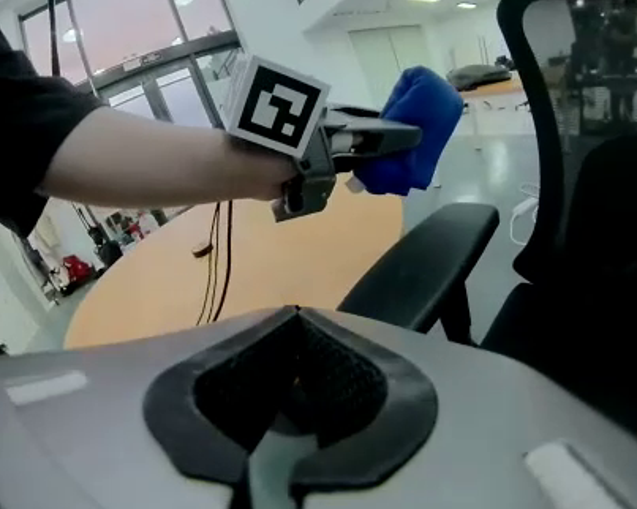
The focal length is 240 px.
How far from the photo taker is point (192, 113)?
315.4cm

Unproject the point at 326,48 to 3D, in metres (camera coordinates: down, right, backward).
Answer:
(-4.050, 0.230, -3.597)

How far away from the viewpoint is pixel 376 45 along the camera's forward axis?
4.118m

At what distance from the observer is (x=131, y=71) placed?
2363 millimetres

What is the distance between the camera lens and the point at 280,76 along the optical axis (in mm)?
136

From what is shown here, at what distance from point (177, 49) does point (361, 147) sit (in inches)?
178.91

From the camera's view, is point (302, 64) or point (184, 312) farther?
point (302, 64)

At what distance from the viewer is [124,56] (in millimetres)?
2196

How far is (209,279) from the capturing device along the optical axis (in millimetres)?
477

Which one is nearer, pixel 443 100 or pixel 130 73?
pixel 443 100

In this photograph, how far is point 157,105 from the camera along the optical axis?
283.4 centimetres

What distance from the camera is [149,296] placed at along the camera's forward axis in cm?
48.6

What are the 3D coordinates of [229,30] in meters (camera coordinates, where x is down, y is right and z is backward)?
(-3.796, -1.538, -2.775)

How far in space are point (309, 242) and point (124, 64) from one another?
4.507 meters

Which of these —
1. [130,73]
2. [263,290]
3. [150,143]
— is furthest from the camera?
[130,73]

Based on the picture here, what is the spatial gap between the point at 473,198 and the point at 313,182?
6.158 feet

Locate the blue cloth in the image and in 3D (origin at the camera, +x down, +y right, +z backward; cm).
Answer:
(408,150), at (-10.8, 10.0, -23.3)

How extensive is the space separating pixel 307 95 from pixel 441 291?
0.658ft
